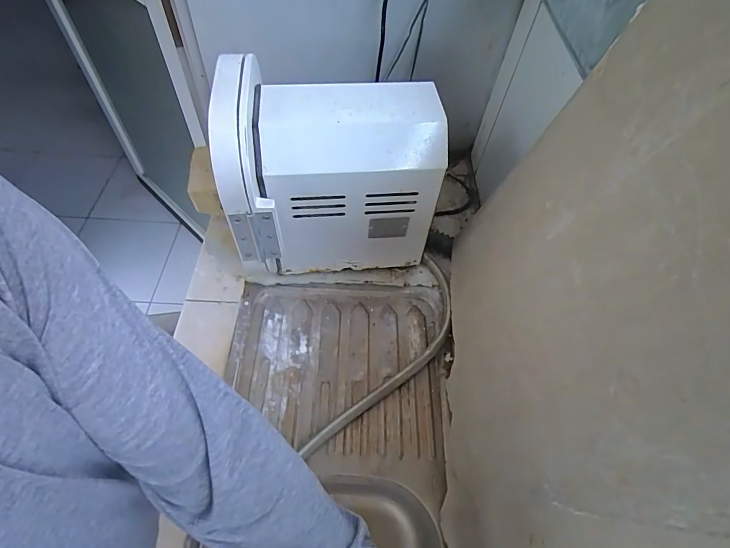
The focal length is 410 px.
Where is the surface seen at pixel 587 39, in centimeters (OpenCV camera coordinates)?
(30.6, -32.2, 55.8)

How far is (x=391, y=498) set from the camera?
2.194 ft

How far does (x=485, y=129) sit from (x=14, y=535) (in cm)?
97.8

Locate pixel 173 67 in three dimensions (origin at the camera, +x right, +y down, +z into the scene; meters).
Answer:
(-0.434, -0.470, 0.923)

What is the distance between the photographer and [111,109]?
62.39 inches

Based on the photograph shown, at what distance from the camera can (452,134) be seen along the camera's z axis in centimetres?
101.3

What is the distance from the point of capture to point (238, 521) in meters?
0.357

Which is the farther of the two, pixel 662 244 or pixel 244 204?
pixel 244 204

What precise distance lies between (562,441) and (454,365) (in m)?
0.305

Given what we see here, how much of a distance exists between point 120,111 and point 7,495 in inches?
67.51

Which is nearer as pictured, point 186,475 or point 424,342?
point 186,475

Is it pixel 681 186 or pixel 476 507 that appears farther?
pixel 476 507

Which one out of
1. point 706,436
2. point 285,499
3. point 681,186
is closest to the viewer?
point 706,436

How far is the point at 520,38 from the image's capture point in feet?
2.574

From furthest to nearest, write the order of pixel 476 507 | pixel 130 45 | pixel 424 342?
pixel 130 45
pixel 424 342
pixel 476 507

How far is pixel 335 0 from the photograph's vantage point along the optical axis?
75.7 cm

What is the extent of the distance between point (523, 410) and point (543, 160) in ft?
1.064

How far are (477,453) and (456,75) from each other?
784 millimetres

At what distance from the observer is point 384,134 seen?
0.609m

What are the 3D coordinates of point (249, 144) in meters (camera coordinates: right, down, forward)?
(-0.164, -0.184, 0.577)

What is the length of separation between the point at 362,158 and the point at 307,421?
0.426 metres

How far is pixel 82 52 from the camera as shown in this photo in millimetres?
1404

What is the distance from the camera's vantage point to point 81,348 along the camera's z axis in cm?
25.6
